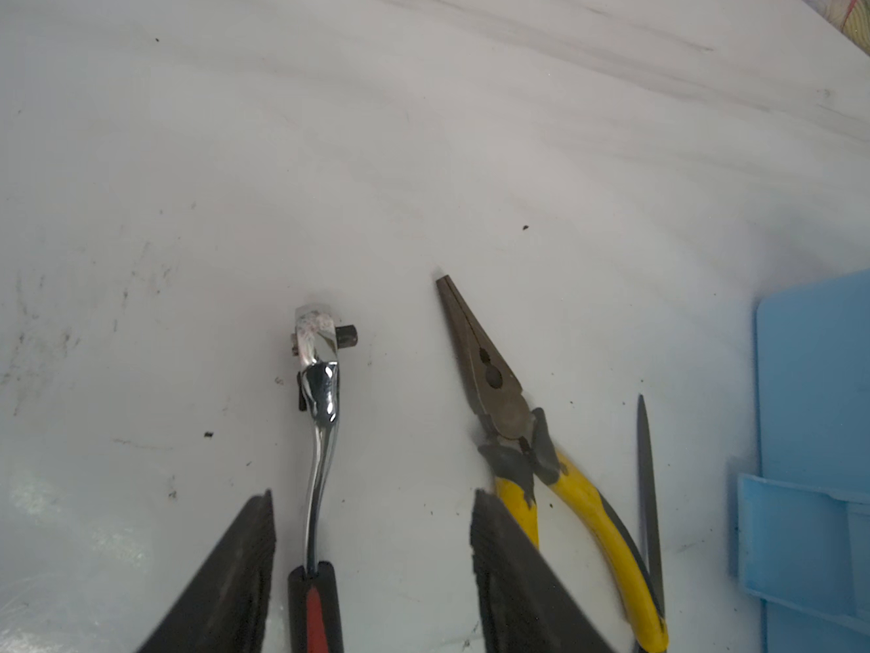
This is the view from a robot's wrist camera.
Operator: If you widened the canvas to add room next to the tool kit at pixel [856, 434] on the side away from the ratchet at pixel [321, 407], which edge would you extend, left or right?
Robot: Right.
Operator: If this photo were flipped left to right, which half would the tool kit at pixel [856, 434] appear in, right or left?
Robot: Left.
